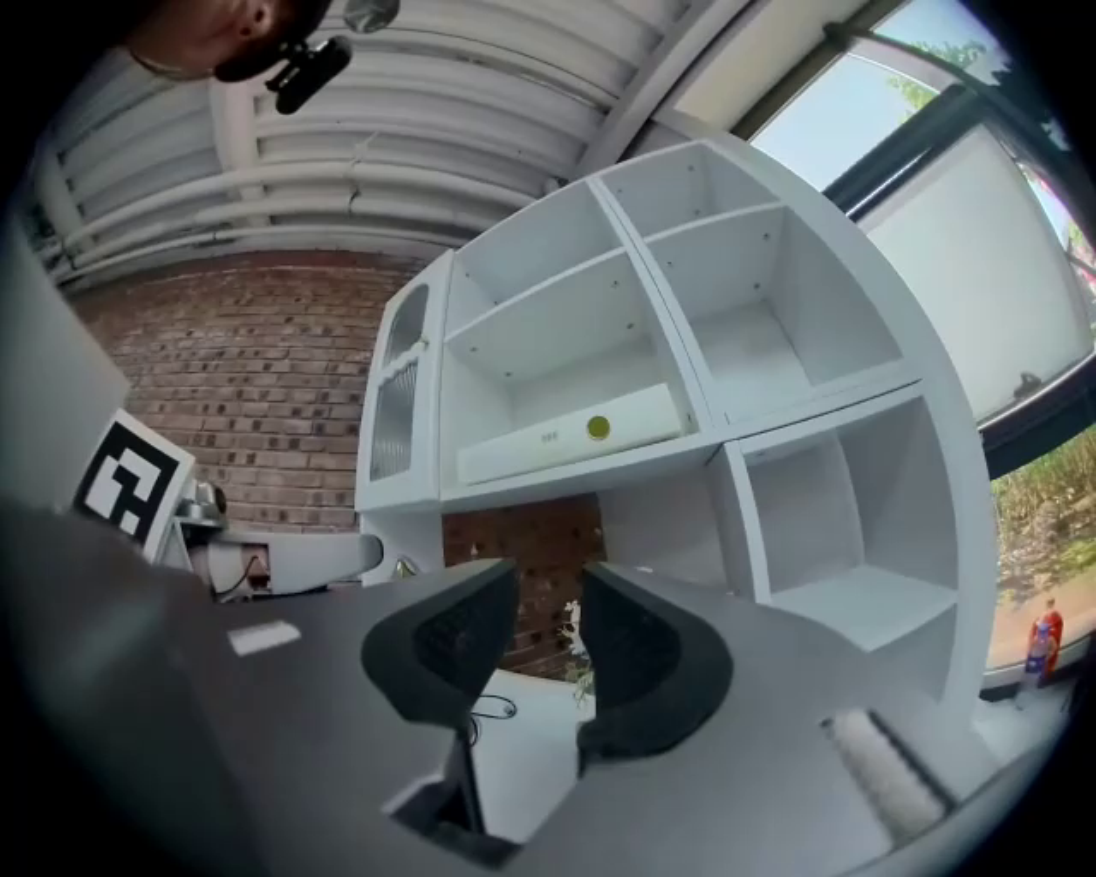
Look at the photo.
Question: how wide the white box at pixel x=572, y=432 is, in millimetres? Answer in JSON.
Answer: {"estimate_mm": 56}

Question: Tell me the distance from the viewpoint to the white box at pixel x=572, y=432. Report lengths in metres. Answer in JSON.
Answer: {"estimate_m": 0.302}

